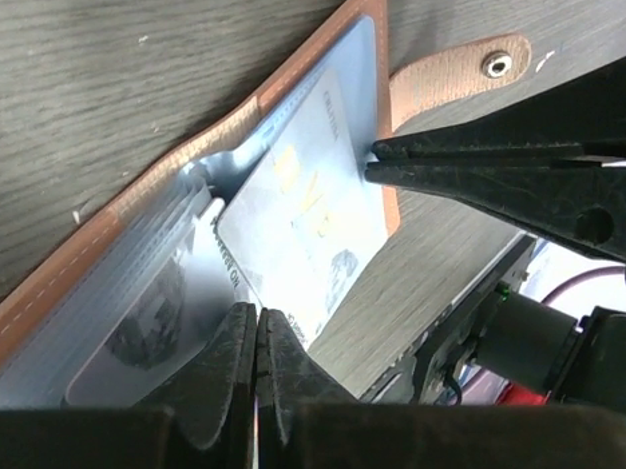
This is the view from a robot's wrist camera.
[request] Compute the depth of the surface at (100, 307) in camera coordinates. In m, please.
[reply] 0.113 m, roughly.
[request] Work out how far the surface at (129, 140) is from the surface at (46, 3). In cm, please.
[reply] Somewhere around 3.1 cm.
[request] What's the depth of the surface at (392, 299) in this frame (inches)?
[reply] Roughly 11.5 in from the viewpoint.
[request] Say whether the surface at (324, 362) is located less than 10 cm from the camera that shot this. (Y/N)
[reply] N
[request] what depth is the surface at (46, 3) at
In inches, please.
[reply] Roughly 3.6 in.
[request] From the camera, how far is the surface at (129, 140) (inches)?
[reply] The camera is 4.6 in from the surface at (129, 140).
